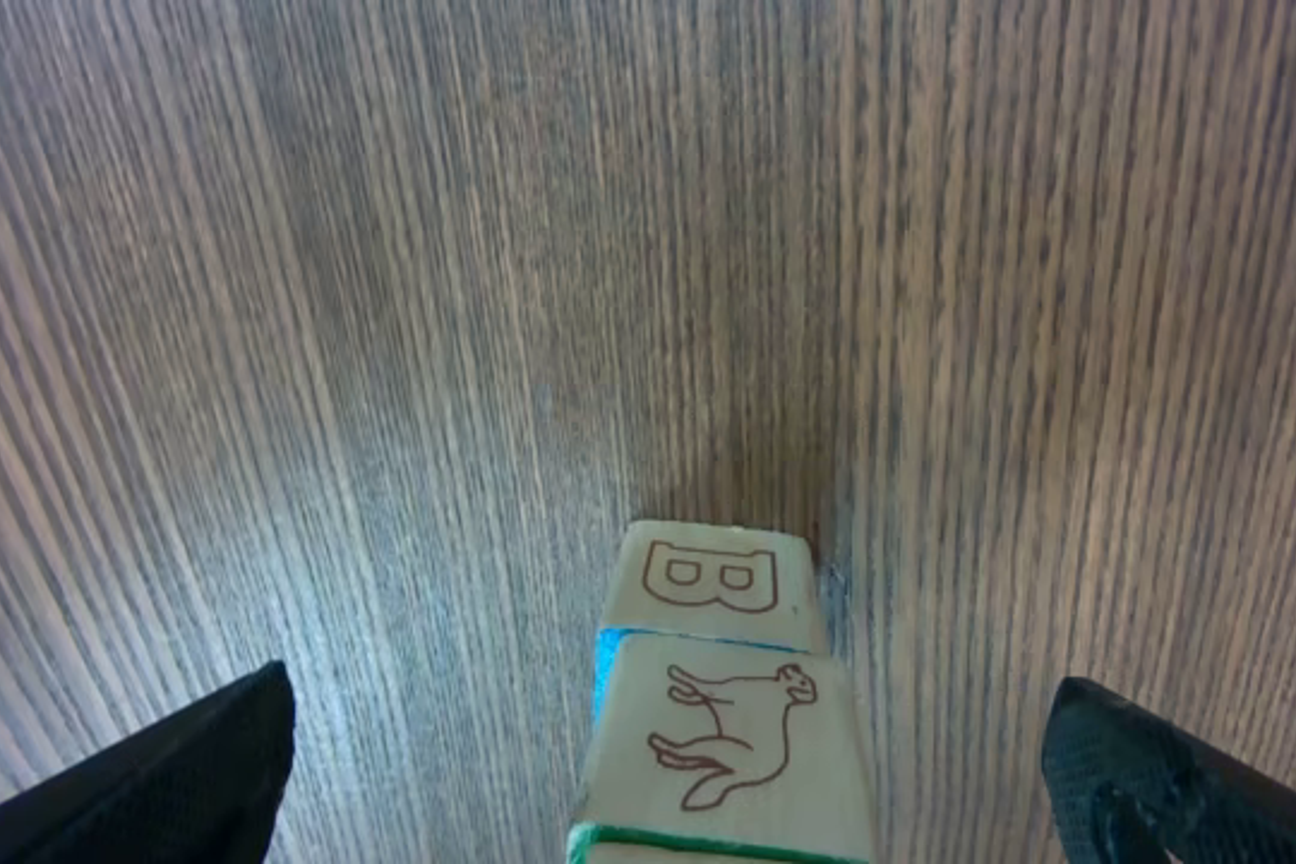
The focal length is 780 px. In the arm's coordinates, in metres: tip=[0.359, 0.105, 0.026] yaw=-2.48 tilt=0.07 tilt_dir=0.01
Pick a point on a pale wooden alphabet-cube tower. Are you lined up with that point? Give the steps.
Pale wooden alphabet-cube tower: pixel (721, 778)
Where the gripper would land: (682, 553)
Error right in the image: about 0.006 m
Error up in the image: about 0.006 m (measured in the arm's xy plane; from this camera angle, the point appears below the landing spot)
Image right, in the arm's axes = (cos(yaw), sin(yaw)) = (cos(-2.48), sin(-2.48)) = (-0.789, -0.614)
Image up, in the arm's axes = (-sin(yaw), cos(yaw)) = (0.614, -0.789)
Move = error right * image right + error up * image up = 0.006 * (-0.789, -0.614) + 0.006 * (0.614, -0.789) = (-0.001, -0.008) m
Goal = tip + move = (0.359, 0.105) + (-0.001, -0.008) = (0.358, 0.097) m
Distance to move = sqrt((-0.001)^2 + (-0.008)^2) = 0.008 m
Lined up (within 0.02 m)? 0.008 < 0.02, so yes
